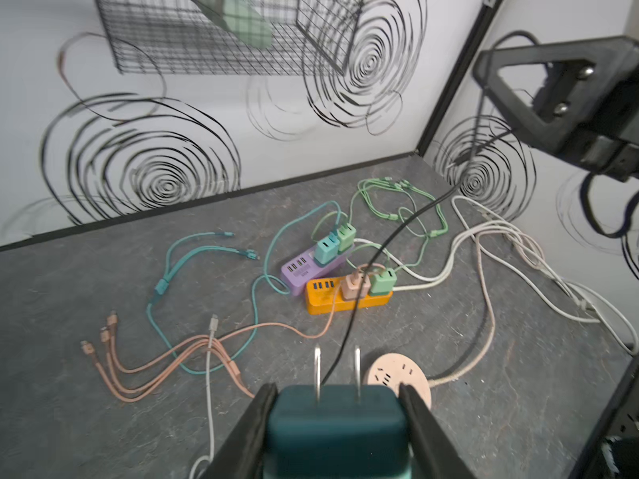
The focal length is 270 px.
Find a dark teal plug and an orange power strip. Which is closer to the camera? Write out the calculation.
Dark teal plug: at (337, 436), depth ≈ 7.2 cm
Orange power strip: at (321, 288), depth ≈ 47.5 cm
Comparison: 7.2 < 47.5
Answer: dark teal plug
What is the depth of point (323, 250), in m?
0.465
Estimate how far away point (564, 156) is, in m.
0.184
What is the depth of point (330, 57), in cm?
55.1
